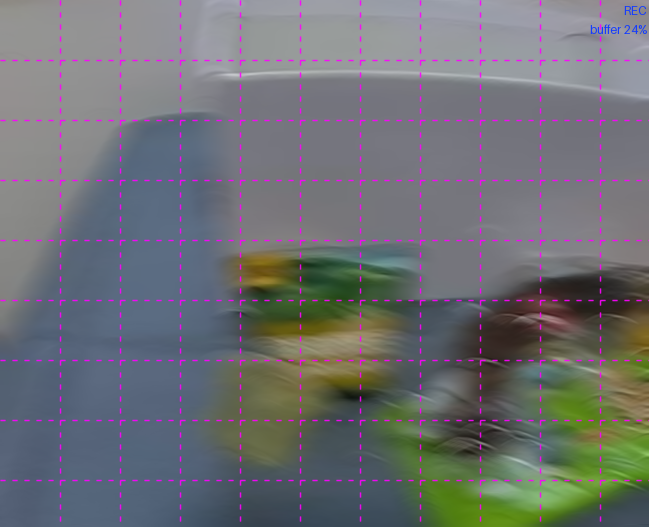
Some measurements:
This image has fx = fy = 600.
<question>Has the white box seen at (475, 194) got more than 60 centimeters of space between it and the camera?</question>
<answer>Nope.</answer>
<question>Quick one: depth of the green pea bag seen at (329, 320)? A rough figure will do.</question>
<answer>Approximately 23 centimeters.</answer>
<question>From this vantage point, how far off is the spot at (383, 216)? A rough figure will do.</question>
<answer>Approximately 27 centimeters.</answer>
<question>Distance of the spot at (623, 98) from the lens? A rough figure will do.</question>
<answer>Approximately 24 centimeters.</answer>
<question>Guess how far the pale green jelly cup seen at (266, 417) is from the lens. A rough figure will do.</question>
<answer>Approximately 21 centimeters.</answer>
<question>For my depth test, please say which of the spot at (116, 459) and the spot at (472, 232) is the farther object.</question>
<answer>The spot at (472, 232).</answer>
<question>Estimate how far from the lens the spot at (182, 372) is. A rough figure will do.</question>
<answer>Approximately 26 centimeters.</answer>
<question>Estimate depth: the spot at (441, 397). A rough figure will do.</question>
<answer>Approximately 22 centimeters.</answer>
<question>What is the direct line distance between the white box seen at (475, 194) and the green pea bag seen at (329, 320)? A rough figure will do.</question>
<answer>Approximately 9 centimeters.</answer>
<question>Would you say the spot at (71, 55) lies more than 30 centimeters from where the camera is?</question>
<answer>Yep.</answer>
